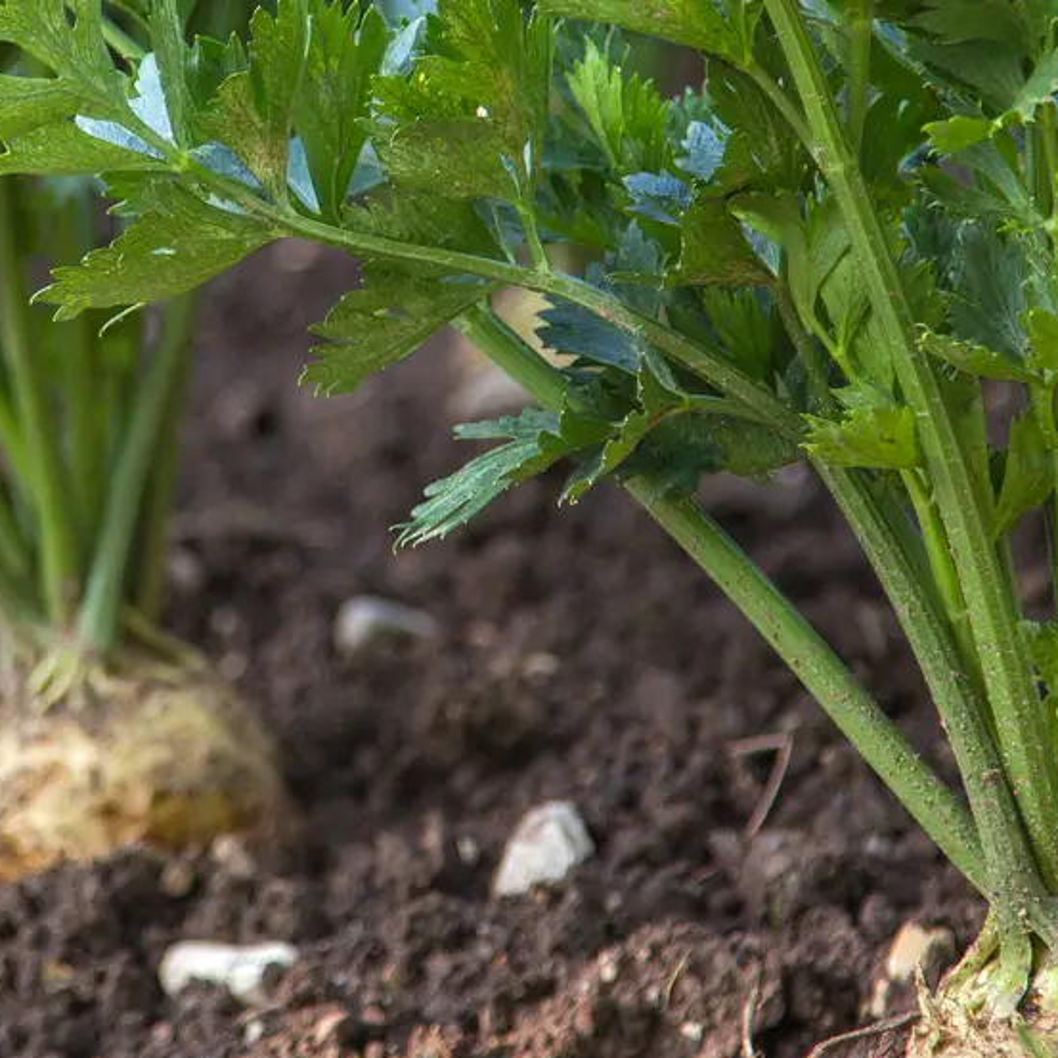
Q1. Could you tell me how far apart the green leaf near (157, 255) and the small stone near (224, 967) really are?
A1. 35.9 centimetres

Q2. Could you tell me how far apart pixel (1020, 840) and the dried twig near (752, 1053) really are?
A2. 11.8 centimetres

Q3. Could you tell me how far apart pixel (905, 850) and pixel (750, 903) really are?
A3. 6.3 centimetres

